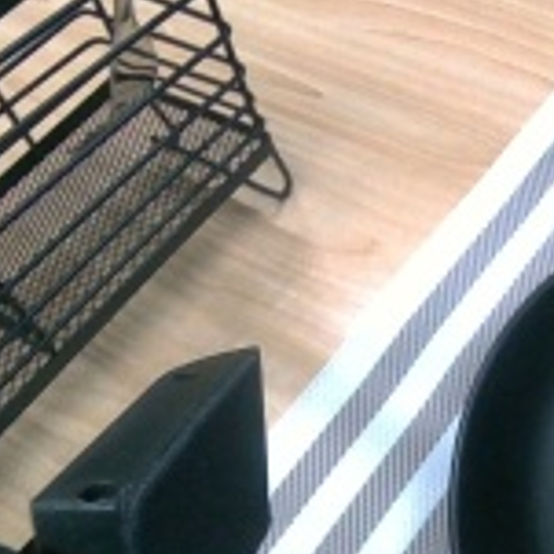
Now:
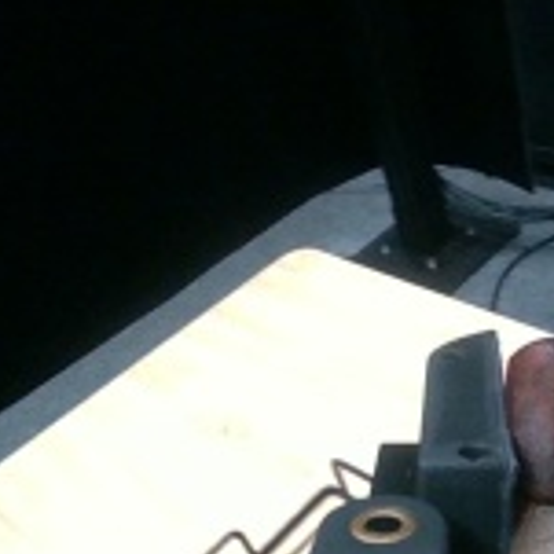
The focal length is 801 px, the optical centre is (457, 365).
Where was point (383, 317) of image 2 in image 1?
out of view
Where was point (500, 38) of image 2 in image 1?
out of view
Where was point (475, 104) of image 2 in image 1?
out of view
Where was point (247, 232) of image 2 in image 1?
out of view
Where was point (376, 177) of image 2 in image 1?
out of view
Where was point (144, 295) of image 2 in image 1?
out of view
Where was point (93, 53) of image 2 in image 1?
out of view
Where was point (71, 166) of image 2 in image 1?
out of view
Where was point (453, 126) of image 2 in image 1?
out of view
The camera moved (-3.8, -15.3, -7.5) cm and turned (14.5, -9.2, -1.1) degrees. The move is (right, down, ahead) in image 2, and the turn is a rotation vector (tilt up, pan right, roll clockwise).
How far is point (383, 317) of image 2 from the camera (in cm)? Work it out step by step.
In image 1: out of view, so can't triangulate
Depth ~ 65.9 cm
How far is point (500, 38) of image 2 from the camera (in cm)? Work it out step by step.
In image 1: out of view, so can't triangulate
Depth ~ 133.6 cm
